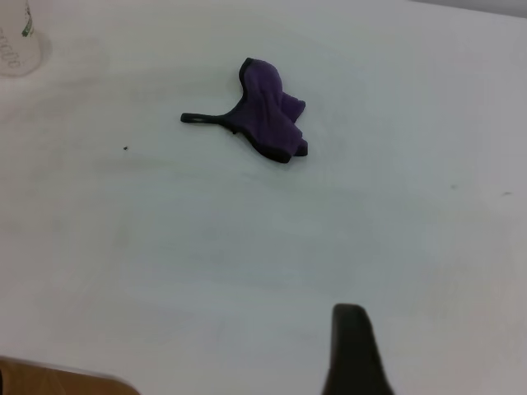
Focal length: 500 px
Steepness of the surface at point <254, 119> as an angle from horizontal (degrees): 5
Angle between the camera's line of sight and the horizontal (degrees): 58
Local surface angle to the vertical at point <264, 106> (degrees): 56
